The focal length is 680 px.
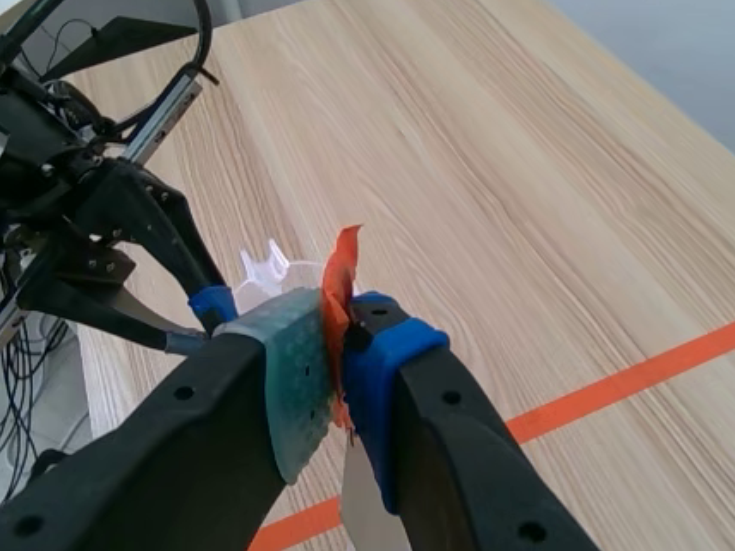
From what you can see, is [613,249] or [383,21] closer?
[613,249]

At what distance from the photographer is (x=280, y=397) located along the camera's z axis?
10.8cm

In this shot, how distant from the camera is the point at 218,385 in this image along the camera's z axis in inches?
3.56

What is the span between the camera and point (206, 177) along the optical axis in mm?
689

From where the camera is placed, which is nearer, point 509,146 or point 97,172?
point 97,172

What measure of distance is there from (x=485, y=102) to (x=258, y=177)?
0.806ft

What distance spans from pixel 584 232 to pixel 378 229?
0.587ft

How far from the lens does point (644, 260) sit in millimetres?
536

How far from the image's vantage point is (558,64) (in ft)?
2.38

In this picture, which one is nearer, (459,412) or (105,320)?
(459,412)

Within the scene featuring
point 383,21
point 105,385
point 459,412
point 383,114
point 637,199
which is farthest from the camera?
point 383,21

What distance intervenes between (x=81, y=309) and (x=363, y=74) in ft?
1.73

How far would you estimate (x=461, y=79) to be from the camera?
731 mm

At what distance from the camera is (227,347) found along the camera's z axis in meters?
0.10

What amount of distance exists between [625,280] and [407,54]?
394 mm

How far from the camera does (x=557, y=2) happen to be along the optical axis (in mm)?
1120

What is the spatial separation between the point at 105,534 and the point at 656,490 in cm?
42.4

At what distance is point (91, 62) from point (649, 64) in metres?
1.07

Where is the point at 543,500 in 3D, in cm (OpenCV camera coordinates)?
(1.8, 2.4, 6.9)

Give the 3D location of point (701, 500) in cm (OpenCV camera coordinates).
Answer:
(21.2, 14.3, 40.7)

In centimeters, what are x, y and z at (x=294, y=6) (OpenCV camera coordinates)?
(-9.4, -34.9, 88.8)

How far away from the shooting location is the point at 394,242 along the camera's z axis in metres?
0.59

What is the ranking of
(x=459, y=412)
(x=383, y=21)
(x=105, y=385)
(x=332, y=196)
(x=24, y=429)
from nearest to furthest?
(x=459, y=412) < (x=105, y=385) < (x=332, y=196) < (x=383, y=21) < (x=24, y=429)
